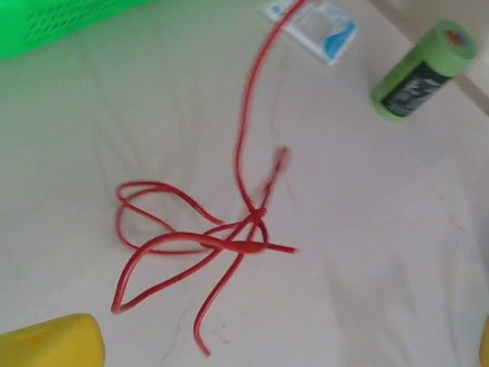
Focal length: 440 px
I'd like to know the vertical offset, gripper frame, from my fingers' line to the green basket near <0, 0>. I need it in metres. up: 0.053 metres
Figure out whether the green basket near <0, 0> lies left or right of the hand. left
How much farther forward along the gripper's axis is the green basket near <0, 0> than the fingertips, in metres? 0.188 metres
